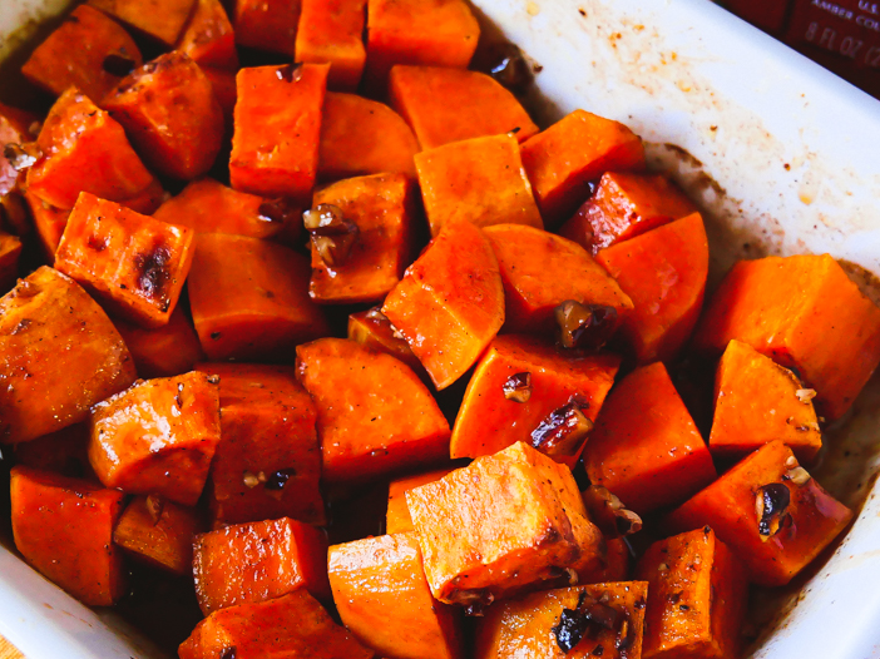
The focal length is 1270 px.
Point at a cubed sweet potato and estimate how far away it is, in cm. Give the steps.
Pixel: (801, 323)
Edge pixels: (718, 287), (878, 360)
Span in pixels = sqrt((878 - 718)**2 + (360 - 287)**2) = 176 px
Physical span ~ 3.0 cm
Distance = focal length * physical span / span in pixels = 1270 * 3.0 / 176 = 21.6 cm
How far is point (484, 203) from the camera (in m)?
0.227
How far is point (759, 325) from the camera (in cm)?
22.1
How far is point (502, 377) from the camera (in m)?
0.209
